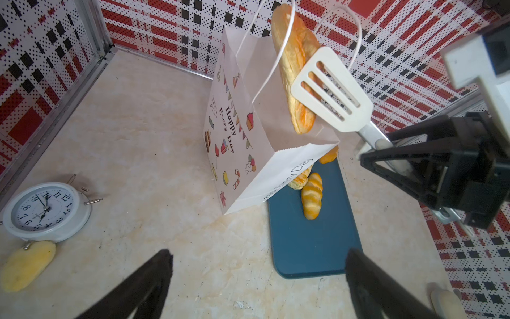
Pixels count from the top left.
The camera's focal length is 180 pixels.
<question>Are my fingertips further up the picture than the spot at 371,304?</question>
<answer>Yes.</answer>
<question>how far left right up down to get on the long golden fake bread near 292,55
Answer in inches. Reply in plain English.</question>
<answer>Move 1.5 inches right and 3.7 inches up to align with the long golden fake bread near 292,55.</answer>
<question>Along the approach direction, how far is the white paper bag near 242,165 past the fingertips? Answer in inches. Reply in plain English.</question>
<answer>Close to 7.3 inches.</answer>
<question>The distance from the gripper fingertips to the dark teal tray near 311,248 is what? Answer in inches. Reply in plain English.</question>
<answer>It's 16.2 inches.</answer>
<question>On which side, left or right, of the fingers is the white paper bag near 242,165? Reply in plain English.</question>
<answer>Pretty sure it's left.</answer>
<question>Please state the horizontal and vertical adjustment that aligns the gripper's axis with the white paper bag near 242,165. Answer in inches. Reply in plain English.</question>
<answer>The sideways and vertical offset from the gripper's axis to the white paper bag near 242,165 is 0.9 inches left and 1.9 inches down.</answer>
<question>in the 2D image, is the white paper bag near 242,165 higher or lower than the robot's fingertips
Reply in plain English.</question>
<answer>In the 2D image, the white paper bag near 242,165 appears higher than the robot's fingertips.</answer>
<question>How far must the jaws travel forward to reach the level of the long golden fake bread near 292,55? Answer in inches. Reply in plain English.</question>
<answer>6.0 inches more.</answer>
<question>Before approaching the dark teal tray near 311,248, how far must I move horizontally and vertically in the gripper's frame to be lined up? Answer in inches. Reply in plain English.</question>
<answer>Aligning the claw with the dark teal tray near 311,248 in the gripper's own frame takes 5.3 inches right and 11.9 inches down.</answer>
